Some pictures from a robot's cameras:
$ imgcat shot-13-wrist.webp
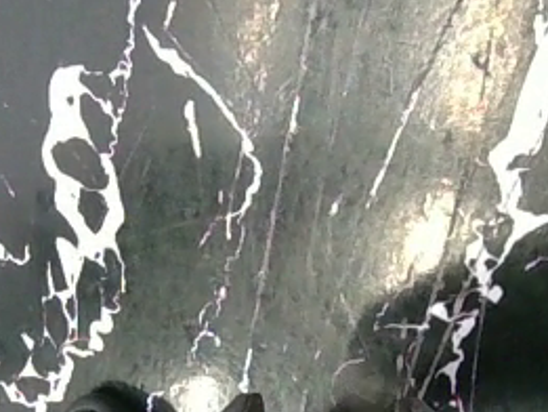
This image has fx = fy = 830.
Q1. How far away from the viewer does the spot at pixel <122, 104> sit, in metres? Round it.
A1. approximately 0.18 meters

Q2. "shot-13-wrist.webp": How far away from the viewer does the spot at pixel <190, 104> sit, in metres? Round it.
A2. approximately 0.17 meters

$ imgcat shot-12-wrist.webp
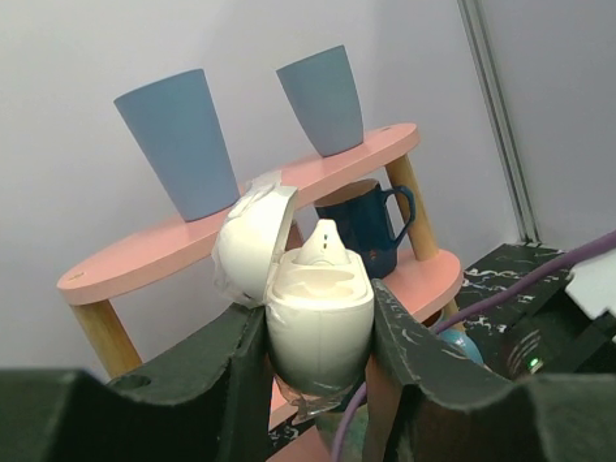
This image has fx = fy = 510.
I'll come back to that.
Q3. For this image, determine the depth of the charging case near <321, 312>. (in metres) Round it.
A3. approximately 0.11 meters

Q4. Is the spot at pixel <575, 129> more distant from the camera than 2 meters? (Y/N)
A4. N

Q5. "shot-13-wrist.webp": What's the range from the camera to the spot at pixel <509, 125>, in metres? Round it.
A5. approximately 0.13 meters

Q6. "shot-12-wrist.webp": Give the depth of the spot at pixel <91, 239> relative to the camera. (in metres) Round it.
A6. approximately 0.68 meters

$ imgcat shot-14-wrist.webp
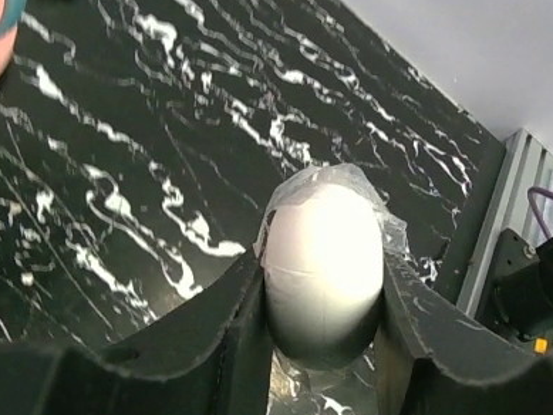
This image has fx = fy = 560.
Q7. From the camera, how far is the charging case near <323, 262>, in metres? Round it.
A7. approximately 0.11 meters

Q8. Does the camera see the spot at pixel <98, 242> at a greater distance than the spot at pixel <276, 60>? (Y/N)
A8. N

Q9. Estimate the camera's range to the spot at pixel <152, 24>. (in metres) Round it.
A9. approximately 0.51 meters

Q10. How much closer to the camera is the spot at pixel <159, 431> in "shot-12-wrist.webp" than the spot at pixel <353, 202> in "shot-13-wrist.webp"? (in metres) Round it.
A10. 0.10 meters

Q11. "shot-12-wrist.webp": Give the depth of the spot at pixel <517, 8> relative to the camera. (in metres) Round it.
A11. approximately 0.86 meters

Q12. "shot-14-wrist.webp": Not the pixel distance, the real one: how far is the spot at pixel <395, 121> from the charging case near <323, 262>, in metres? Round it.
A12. approximately 0.54 meters

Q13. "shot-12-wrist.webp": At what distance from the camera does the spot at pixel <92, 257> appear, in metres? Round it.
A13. approximately 0.51 meters

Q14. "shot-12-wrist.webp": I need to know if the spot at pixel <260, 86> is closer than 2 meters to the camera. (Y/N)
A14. Y

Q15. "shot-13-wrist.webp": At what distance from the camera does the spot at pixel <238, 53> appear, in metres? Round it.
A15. approximately 0.16 meters

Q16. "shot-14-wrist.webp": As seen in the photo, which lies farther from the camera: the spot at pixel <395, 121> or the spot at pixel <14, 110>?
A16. the spot at pixel <395, 121>

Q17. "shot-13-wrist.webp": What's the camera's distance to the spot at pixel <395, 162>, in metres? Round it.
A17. approximately 0.14 meters

